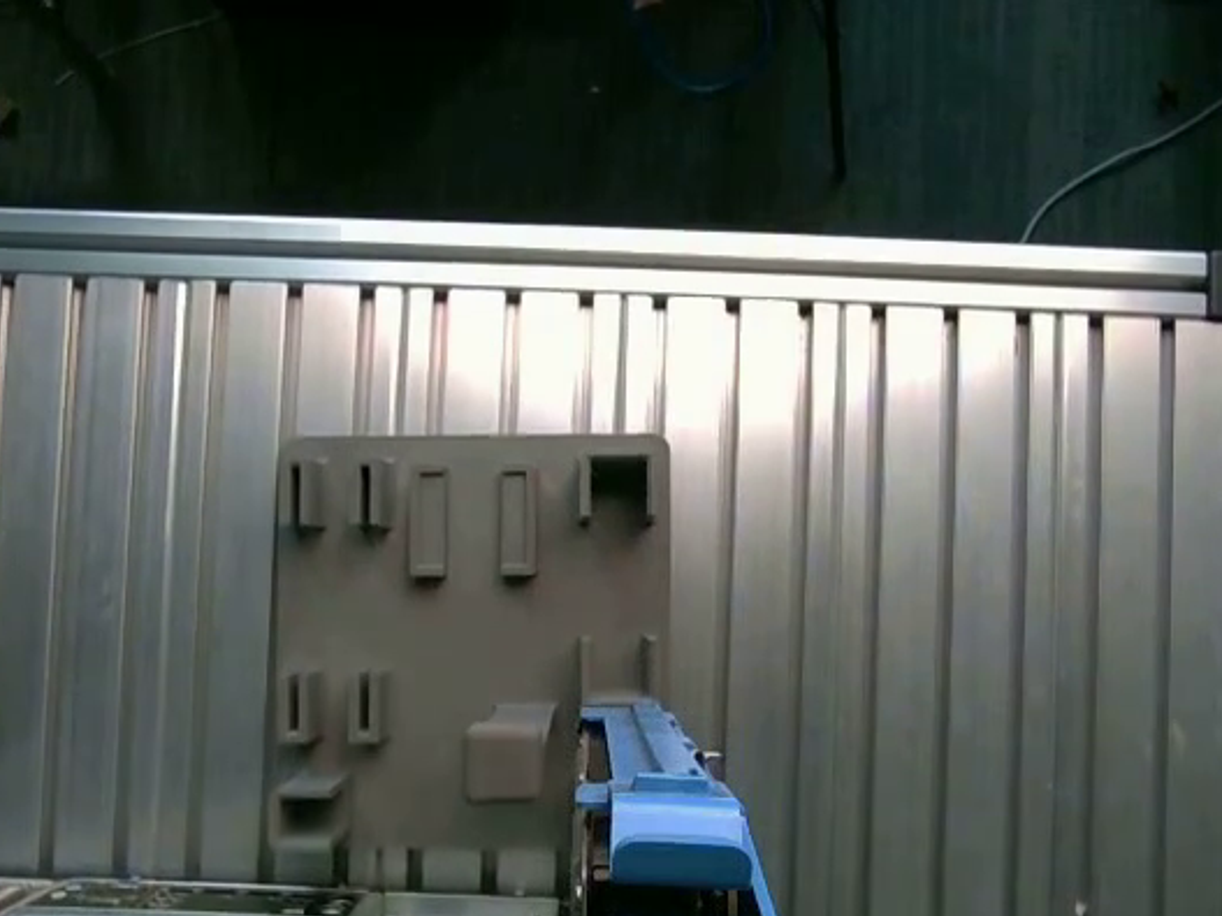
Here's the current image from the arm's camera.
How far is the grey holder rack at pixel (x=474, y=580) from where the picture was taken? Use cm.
48.4 centimetres.
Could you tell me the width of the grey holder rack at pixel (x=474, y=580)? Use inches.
8.1 inches.
